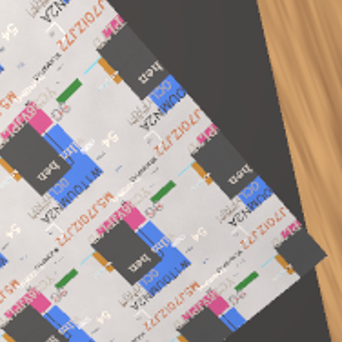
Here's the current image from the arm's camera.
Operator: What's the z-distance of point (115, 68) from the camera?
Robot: It's about 33.0 cm away.
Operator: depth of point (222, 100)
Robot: That's 34.6 cm.
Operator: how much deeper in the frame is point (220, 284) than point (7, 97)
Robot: Point (220, 284) is farther by 4.9 cm.
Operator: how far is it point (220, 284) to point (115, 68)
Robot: I'd say 16.2 cm.
